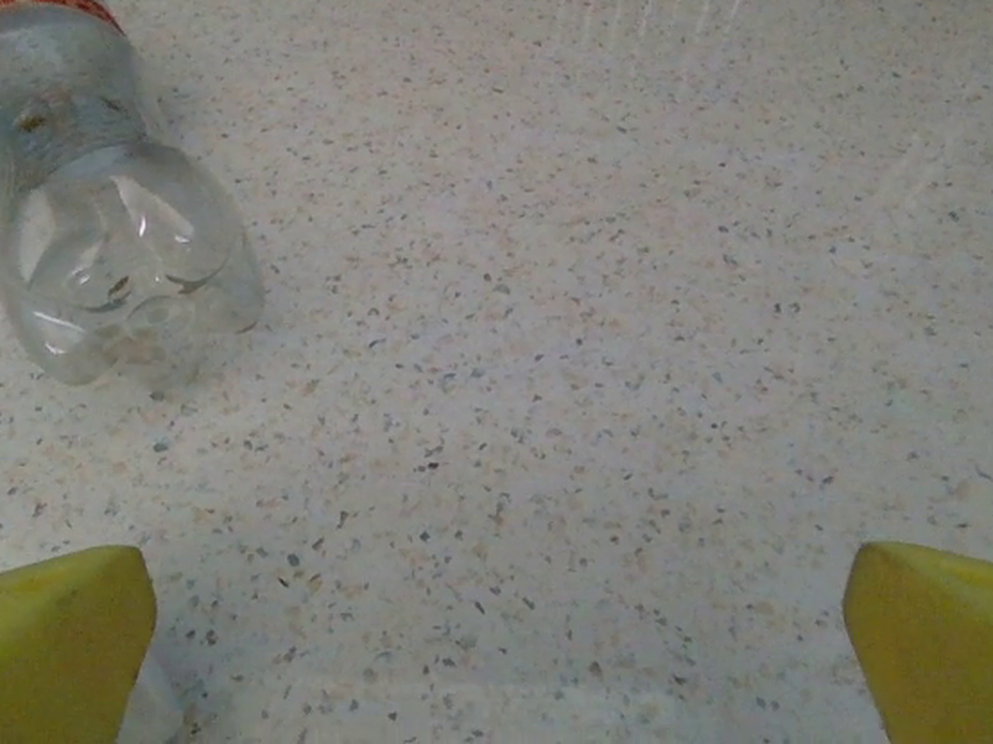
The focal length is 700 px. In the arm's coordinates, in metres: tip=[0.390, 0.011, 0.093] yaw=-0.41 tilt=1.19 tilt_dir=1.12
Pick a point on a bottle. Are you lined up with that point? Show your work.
Bottle: pixel (122, 251)
Going straight down, the gripper lands at: (467, 722)
Error right in the picture ~ -0.089 m
Error up in the picture ~ 0.091 m
Picture right, in the arm's axes = (cos(yaw), sin(yaw)) = (cos(-0.41), sin(-0.41)) = (0.917, -0.399)
Picture up, in the arm's axes = (-sin(yaw), cos(yaw)) = (0.399, 0.917)
Move = error right * picture right + error up * picture up = -0.089 * (0.917, -0.399) + 0.091 * (0.399, 0.917) = (-0.045, 0.119) m
Target = tip + move = (0.390, 0.011) + (-0.045, 0.119) = (0.345, 0.130) m
Distance to move = sqrt((-0.045)**2 + 0.119**2) = 0.127 m
Lined up (within 0.02 m)? 0.127 >= 0.02, so no
